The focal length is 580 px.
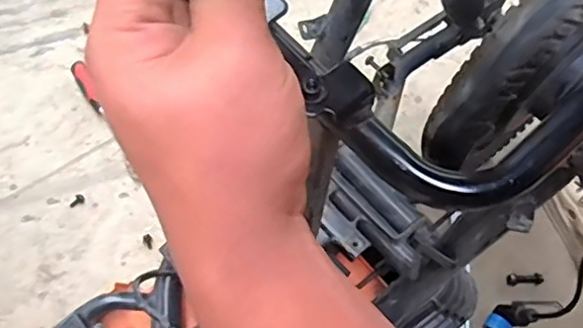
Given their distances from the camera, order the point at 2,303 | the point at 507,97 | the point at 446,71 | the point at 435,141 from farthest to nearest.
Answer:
the point at 446,71, the point at 2,303, the point at 435,141, the point at 507,97

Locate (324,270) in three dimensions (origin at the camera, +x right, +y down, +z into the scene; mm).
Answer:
(12, 39, 214)

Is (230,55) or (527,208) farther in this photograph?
(527,208)

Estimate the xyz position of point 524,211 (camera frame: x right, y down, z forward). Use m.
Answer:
(0.179, 0.037, 0.446)

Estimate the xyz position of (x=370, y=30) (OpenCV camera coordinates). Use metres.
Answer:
(0.142, -0.242, 1.053)

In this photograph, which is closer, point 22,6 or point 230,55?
point 230,55

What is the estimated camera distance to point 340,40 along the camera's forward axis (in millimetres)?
515

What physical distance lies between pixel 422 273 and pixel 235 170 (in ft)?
1.209

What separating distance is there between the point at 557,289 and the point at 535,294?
0.033 meters

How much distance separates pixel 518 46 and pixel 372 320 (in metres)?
0.428

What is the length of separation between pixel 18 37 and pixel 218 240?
3.365ft

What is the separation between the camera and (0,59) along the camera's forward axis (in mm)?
1038

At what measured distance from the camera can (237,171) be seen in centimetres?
18.8

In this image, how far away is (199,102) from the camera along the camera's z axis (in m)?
0.185

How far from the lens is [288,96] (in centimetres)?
19.4

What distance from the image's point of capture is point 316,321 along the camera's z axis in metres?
0.200

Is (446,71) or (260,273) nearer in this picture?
(260,273)

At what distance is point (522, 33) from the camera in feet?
1.835

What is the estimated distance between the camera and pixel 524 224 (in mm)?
444

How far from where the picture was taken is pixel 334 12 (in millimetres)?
502

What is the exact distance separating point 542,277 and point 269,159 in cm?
77.5

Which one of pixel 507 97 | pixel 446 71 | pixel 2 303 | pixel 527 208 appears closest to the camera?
pixel 527 208

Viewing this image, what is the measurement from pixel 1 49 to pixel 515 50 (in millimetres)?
883
